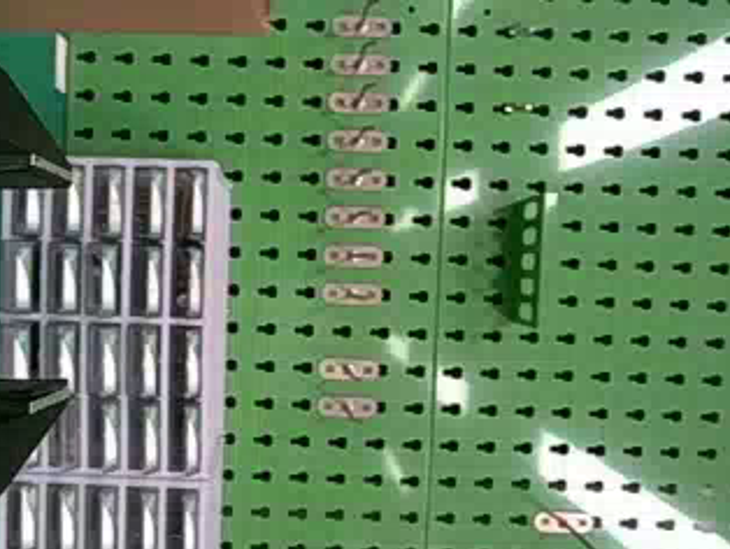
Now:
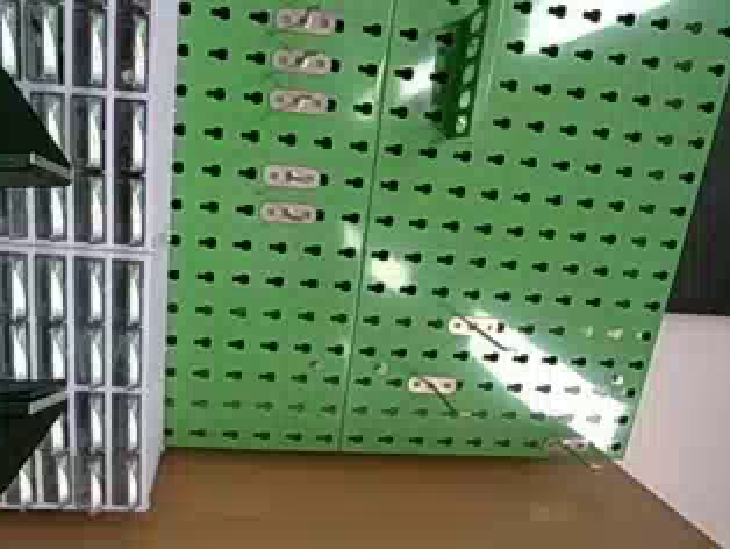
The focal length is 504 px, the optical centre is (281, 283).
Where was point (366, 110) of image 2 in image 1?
[422, 298]
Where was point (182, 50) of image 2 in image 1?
[234, 250]
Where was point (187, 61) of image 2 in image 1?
[239, 262]
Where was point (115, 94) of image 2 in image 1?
[170, 321]
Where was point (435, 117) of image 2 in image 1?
[496, 300]
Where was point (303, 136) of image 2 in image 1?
[358, 327]
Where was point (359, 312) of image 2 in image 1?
[430, 510]
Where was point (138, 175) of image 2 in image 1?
[193, 400]
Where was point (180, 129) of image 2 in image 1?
[233, 328]
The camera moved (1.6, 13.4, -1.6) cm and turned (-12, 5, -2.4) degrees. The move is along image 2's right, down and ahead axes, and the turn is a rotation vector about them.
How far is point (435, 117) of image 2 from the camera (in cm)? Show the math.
Match in image 1: (496, 300)
Lens distortion: small
Corrected for the turn = (496, 300) rotated by (12, -5, 2.4) degrees = (449, 203)
Parallax in y = 203 - 117 = 86 px
Pixels from centre = 203 - 283 = -80 px
Depth = (focal length × move down - pixels from centre × move ahead) / parallax = (504 × 13.4 - (-80) × (-1.6)) / 86 = (6753.6 - 128) / 86 = 6625.6 / 86 = 77.0 cm
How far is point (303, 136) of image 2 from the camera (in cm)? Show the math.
Match in image 1: (358, 327)
Lens distortion: small
Corrected for the turn = (358, 327) rotated by (12, -5, 2.4) degrees = (314, 223)
Parallax in y = 223 - 136 = 87 px
Pixels from centre = 223 - 283 = -60 px
Depth = (focal length × move down - pixels from centre × move ahead) / parallax = (504 × 13.4 - (-60) × (-1.6)) / 87 = (6753.6 - 96) / 87 = 6657.6 / 87 = 76.5 cm
